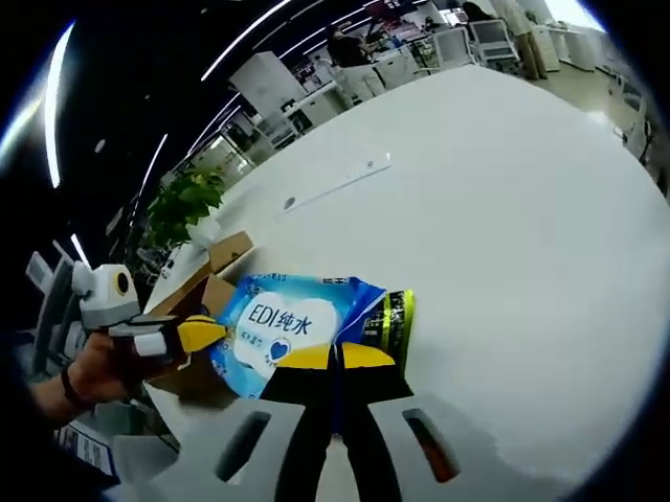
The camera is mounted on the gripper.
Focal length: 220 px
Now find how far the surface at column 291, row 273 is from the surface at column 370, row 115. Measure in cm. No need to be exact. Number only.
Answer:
55
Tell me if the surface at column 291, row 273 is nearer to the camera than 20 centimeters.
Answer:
no
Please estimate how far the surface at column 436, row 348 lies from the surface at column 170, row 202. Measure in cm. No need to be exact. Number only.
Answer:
79
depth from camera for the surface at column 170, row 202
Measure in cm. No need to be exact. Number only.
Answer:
57
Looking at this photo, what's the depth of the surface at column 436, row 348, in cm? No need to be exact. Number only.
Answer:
16
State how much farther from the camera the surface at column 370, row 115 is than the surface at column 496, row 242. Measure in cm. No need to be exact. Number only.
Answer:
42
